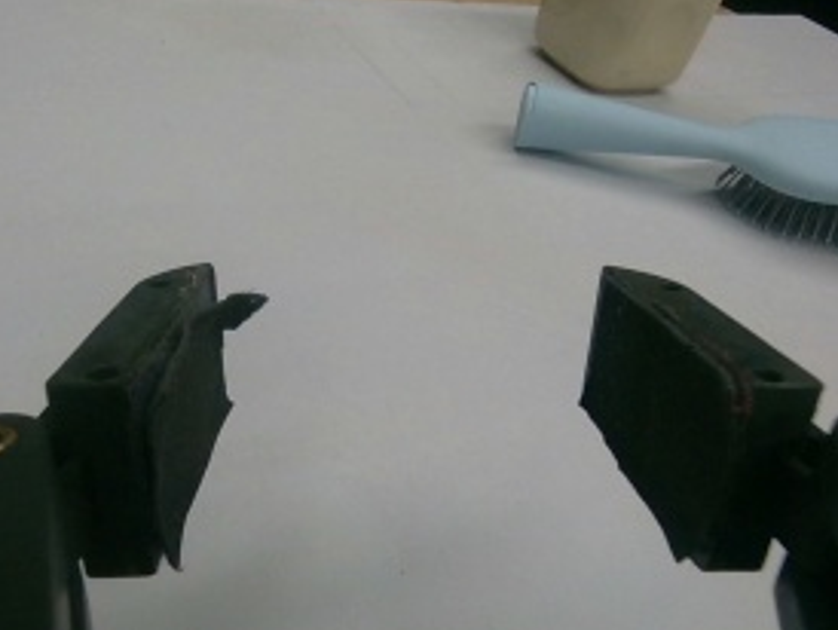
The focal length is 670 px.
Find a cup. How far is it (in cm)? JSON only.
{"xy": [628, 29], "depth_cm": 37.4}
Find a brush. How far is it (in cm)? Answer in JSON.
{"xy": [778, 157], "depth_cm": 30.0}
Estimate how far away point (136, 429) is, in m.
0.077
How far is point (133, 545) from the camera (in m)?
0.081
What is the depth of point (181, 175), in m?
0.259
